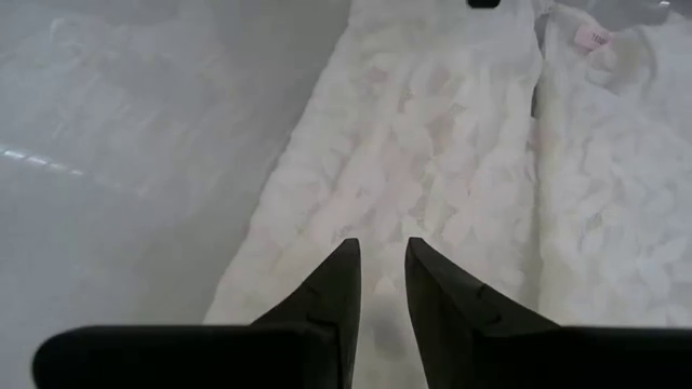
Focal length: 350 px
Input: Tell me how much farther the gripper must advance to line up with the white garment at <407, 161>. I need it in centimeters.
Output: 7.1 centimeters
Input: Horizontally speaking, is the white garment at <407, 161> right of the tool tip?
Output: yes
